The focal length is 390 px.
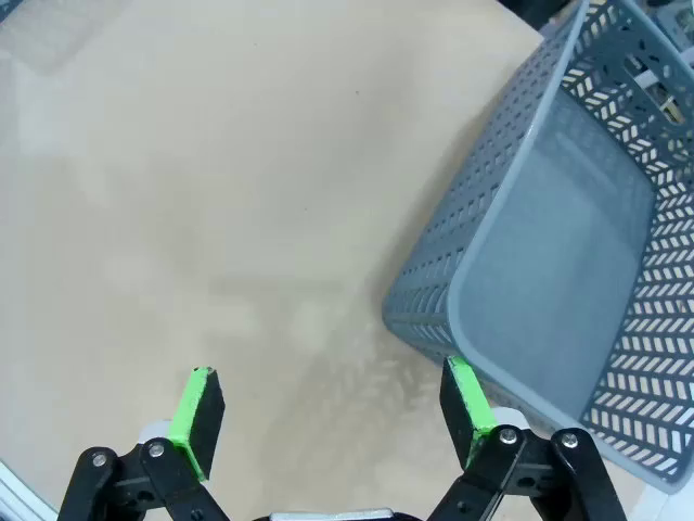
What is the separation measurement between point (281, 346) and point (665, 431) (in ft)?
0.895

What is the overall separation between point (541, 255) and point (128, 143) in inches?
12.37

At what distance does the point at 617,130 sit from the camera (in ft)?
1.011

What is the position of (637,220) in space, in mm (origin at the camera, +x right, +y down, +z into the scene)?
(284, -48, 313)

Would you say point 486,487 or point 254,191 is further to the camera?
point 254,191

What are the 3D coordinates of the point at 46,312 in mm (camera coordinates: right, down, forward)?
(-203, 28, 211)

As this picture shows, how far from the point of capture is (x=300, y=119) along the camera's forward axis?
259 millimetres

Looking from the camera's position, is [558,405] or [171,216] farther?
[558,405]

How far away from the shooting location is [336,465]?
0.238 m

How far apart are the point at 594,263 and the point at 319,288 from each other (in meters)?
0.235

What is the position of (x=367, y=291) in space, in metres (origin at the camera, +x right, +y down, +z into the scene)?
(0.013, 0.014, 0.255)

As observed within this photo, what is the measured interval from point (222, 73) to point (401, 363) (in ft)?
0.782

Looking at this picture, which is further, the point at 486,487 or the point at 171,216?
the point at 171,216

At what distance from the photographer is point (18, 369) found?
0.202 meters

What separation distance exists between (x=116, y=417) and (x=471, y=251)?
232 mm

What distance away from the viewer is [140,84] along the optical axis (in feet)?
0.786

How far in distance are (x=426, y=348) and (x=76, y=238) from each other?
23.5cm

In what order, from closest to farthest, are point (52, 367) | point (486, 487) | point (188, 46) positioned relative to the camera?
point (486, 487)
point (52, 367)
point (188, 46)

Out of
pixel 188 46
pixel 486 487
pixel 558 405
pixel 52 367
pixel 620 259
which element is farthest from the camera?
pixel 620 259

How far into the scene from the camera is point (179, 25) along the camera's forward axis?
9.84 inches

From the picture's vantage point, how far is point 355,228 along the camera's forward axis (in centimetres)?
25.8

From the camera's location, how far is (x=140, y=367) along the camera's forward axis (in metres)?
0.221

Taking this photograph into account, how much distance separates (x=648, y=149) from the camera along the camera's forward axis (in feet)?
0.972
